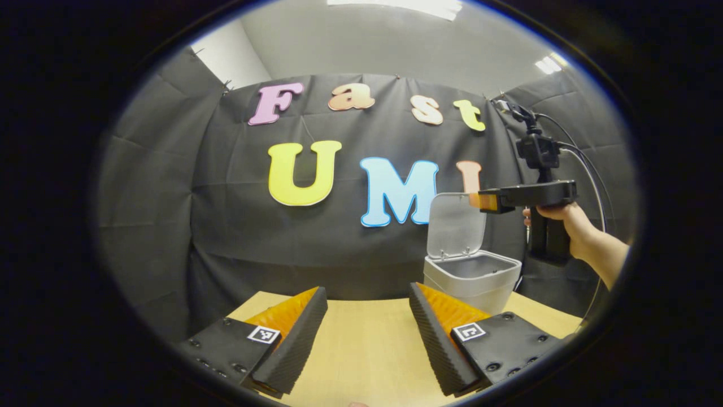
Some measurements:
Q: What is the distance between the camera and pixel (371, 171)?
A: ~0.785 meters
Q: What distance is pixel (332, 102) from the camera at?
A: ~0.822 meters
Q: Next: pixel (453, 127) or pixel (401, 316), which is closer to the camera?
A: pixel (401, 316)
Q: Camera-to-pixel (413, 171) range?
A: ~0.810 meters
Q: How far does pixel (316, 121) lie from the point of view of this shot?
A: ~0.799 meters
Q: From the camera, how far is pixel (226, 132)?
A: ~0.739 meters
